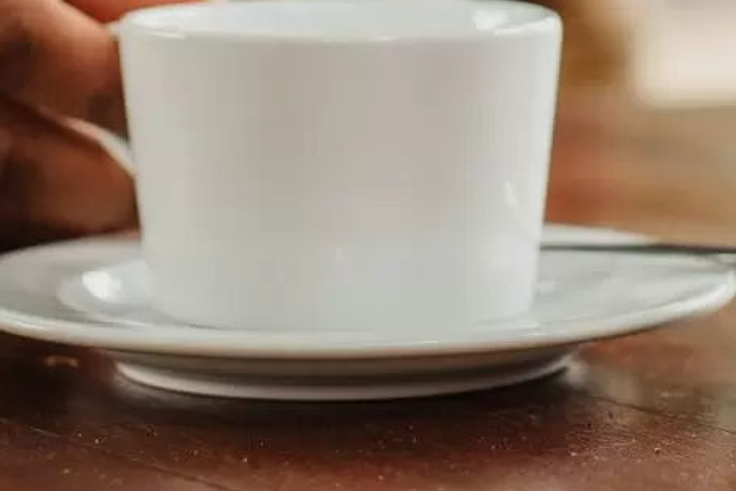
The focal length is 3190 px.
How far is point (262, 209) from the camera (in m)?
0.62
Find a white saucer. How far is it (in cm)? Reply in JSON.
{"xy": [330, 361], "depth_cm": 59.9}
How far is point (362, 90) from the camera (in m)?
0.61
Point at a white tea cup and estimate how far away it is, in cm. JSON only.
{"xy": [341, 160], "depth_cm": 61.5}
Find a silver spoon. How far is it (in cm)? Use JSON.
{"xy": [708, 251], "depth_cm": 67.0}
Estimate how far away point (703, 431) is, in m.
0.60
